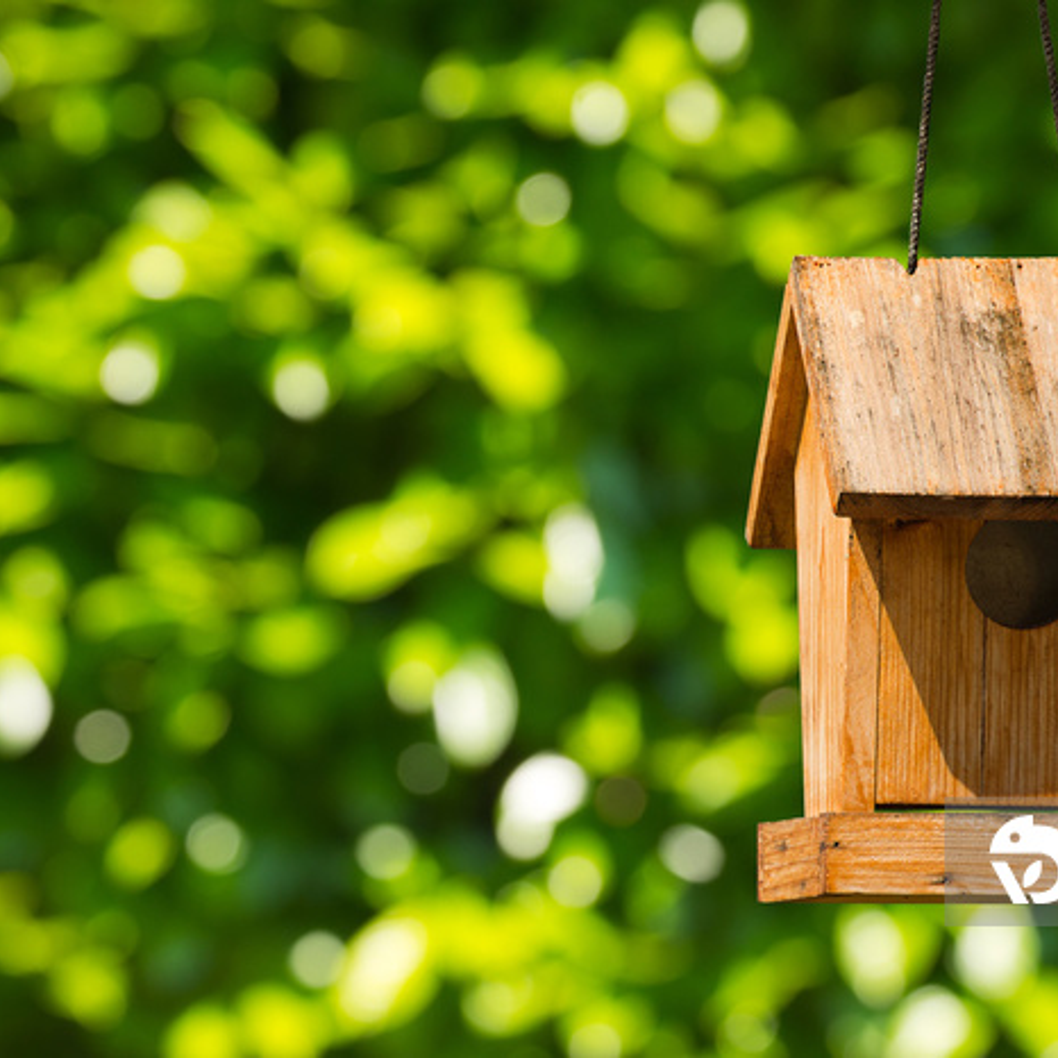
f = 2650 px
the wooden birdhouse at (988, 548) depth from viewpoint (m): 0.865
Euclidean distance the round entry hole at (1025, 573) to the wooden birdhouse at (988, 548) (m): 0.014
the birdhouse roof at (997, 393) camera range (m): 0.797
the birdhouse base platform at (970, 859) camera distance (m): 0.791
